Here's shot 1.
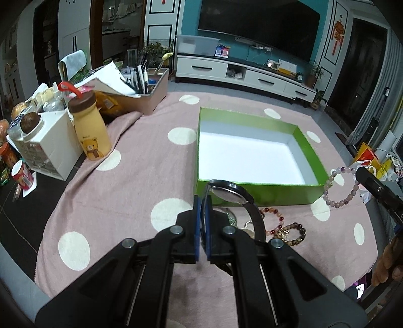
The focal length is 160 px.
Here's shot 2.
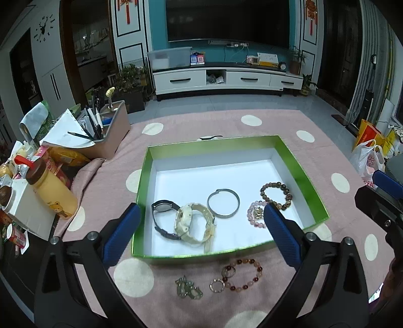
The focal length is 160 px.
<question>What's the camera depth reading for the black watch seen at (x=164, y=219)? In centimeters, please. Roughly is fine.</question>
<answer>25cm</answer>
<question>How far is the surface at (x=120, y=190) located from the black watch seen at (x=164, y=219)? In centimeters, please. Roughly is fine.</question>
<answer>13cm</answer>
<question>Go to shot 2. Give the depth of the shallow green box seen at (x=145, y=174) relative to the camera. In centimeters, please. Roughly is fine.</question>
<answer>25cm</answer>
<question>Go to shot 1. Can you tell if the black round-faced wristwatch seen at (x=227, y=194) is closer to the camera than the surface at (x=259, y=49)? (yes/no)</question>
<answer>yes</answer>
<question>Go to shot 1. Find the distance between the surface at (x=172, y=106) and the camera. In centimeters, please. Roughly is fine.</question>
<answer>47cm</answer>
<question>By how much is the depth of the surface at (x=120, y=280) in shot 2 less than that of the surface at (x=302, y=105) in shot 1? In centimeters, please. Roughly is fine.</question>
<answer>182cm</answer>
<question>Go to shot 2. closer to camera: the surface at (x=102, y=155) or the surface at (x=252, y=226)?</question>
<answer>the surface at (x=252, y=226)</answer>
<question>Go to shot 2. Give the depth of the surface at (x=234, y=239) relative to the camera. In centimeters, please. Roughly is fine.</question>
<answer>22cm</answer>
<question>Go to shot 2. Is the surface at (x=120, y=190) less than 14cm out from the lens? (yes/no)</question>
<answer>no</answer>
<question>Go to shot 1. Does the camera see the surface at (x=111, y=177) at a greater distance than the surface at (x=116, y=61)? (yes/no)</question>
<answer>no</answer>
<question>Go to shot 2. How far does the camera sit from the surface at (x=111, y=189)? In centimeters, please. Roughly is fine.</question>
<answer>30cm</answer>
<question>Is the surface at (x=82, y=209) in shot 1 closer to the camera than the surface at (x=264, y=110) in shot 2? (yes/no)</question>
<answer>yes</answer>
